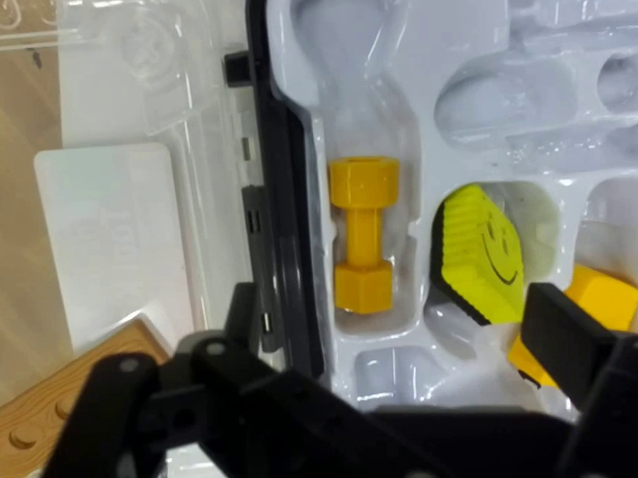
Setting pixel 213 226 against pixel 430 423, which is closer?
pixel 430 423

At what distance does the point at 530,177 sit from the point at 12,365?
0.925ft

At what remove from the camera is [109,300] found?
25.8cm

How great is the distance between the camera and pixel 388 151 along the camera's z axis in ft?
0.709

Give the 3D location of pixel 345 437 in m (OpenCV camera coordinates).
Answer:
(0.004, 0.033, 0.080)

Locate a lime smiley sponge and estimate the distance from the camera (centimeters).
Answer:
(482, 255), 21.5 centimeters

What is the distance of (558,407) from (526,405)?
0.020 metres

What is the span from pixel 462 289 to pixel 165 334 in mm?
159

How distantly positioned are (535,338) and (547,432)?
0.069m

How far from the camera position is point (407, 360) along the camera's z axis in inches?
9.37

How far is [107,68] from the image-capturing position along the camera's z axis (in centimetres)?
22.8

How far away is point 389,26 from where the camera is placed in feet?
0.653

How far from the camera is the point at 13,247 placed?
248 mm

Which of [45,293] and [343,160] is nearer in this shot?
[343,160]

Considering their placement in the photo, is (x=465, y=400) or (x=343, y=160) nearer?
(x=343, y=160)

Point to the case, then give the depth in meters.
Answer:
(474,40), 0.208 meters

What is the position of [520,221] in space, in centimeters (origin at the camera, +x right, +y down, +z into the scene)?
(9.7, -0.8, 23.8)

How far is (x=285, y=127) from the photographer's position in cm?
20.9

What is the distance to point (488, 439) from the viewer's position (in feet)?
0.293
